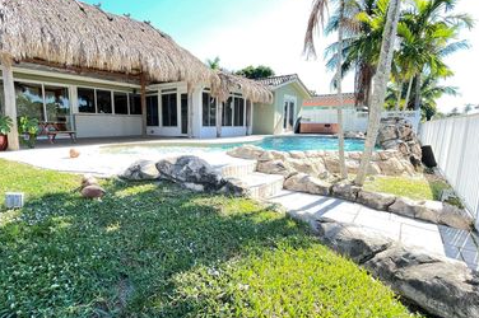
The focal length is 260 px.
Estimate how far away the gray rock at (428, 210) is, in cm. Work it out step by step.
Edges: (416, 209), (441, 213)
True size ≈ 32.2 cm
Size in the image = √((441 − 416)² + (213 − 209)²) = 25 px
Distance from the camera = focal length × true size / size in the image = 260 × 32.2 / 25 = 334.9 cm
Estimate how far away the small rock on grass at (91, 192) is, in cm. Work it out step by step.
Edges: (80, 193), (104, 191)
True size ≈ 32.1 cm
Size in the image = √((104 − 80)² + (193 − 191)²) = 24 px
Distance from the camera = focal length × true size / size in the image = 260 × 32.1 / 24 = 347.8 cm
